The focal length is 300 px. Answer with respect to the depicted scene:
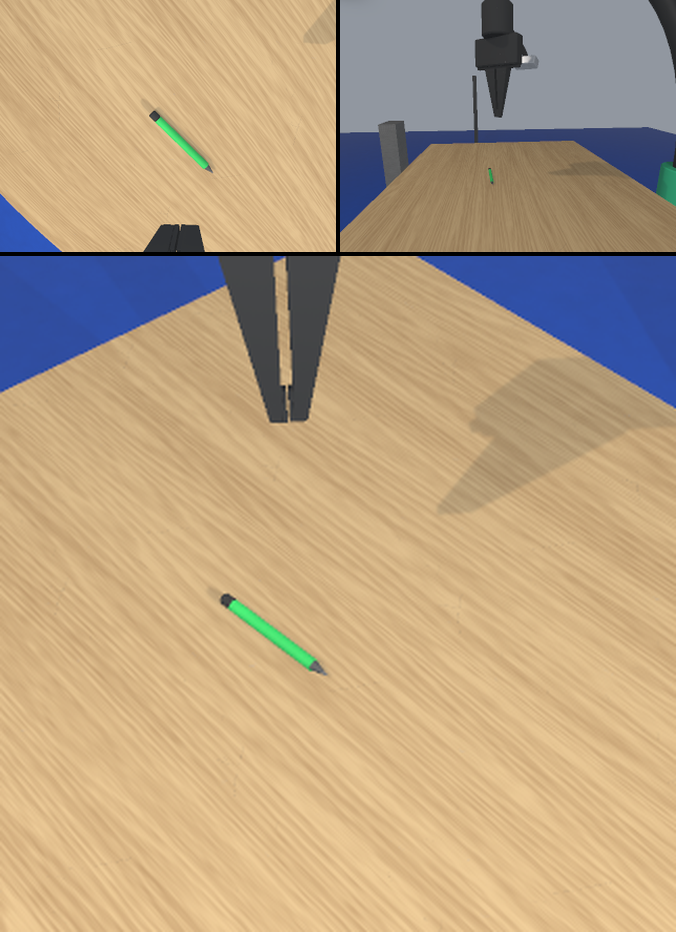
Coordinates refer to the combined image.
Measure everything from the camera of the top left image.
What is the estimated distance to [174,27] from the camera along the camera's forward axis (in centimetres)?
26.7

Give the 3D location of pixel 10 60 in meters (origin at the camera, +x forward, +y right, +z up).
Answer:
(0.299, -0.173, 0.075)

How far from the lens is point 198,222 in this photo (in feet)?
1.09

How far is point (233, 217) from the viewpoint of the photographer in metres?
0.33

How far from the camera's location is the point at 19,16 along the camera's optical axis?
11.10 inches

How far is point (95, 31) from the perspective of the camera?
0.28 meters

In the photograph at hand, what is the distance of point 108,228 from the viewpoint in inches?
13.94

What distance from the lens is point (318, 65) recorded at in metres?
0.26

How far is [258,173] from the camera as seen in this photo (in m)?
0.30

